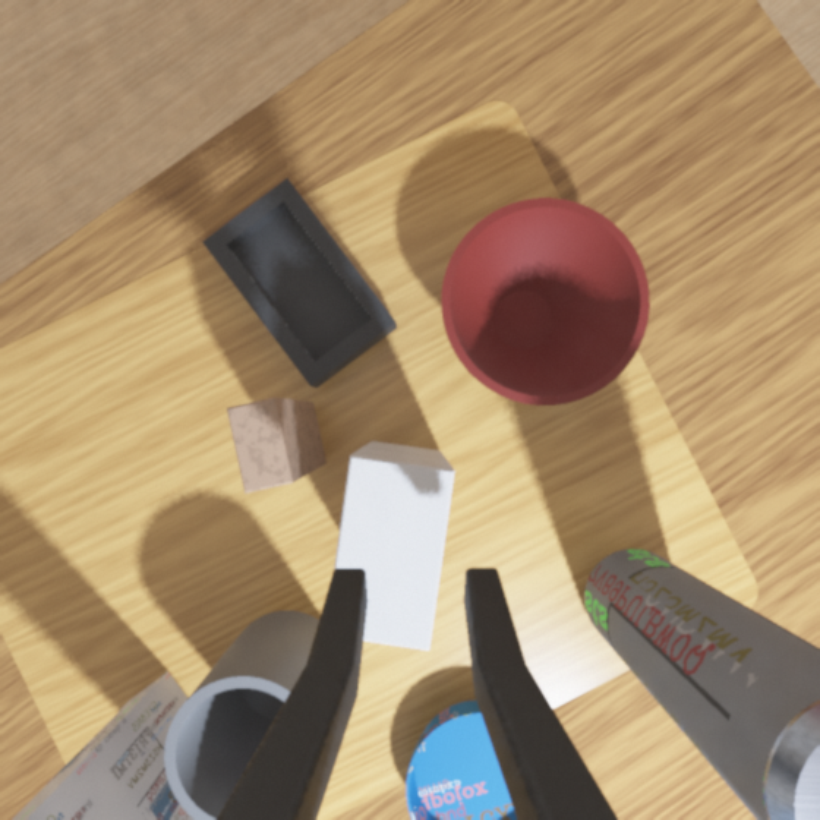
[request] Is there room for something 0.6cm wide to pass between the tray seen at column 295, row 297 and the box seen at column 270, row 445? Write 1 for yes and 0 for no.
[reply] 1
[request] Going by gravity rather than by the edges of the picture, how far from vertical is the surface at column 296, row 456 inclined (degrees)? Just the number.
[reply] 0
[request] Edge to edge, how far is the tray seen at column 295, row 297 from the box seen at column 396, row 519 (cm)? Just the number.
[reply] 4.2
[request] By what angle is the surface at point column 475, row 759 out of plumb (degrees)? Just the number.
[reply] 90
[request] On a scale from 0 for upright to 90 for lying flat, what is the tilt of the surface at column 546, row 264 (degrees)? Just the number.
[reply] 39
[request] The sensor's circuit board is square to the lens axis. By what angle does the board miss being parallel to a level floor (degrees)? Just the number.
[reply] 1
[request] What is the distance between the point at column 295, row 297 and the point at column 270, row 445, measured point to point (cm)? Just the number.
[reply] 9.8
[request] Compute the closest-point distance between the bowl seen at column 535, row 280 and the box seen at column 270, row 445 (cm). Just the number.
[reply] 7.6
